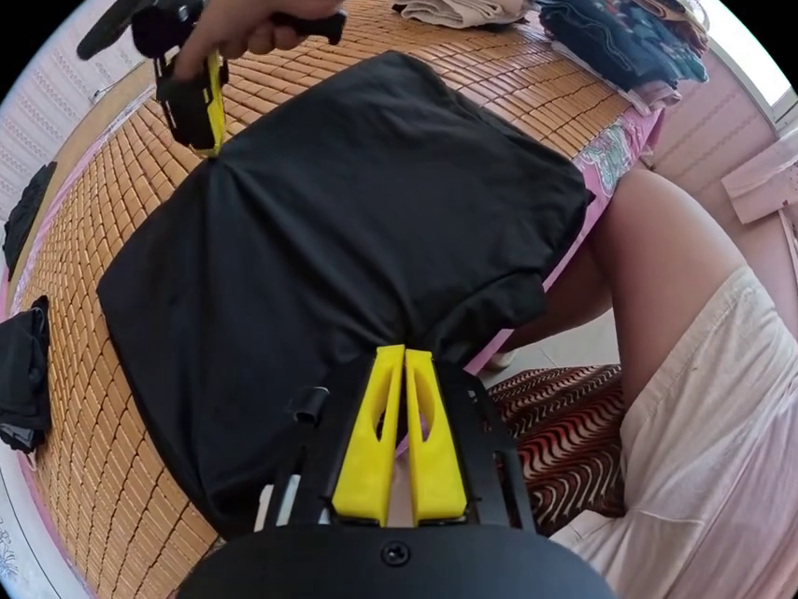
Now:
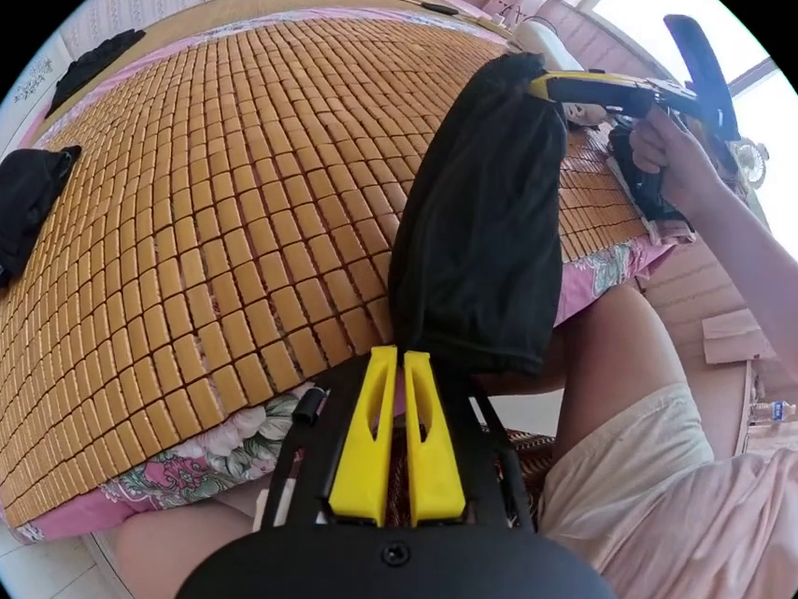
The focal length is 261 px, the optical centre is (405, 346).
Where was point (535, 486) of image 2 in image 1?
[613, 442]
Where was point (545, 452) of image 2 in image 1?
[615, 390]
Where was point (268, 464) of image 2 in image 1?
hidden
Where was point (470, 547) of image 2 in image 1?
on the gripper
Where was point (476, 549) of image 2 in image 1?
on the gripper
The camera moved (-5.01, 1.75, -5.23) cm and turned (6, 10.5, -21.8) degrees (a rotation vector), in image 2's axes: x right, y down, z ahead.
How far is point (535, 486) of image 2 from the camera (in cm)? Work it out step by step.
Match in image 1: (613, 442)
Lens distortion: too large to triangulate
Depth by eye: about 31.2 cm
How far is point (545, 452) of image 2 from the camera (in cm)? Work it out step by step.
Match in image 1: (615, 390)
Lens distortion: too large to triangulate
Depth by eye: about 41.3 cm
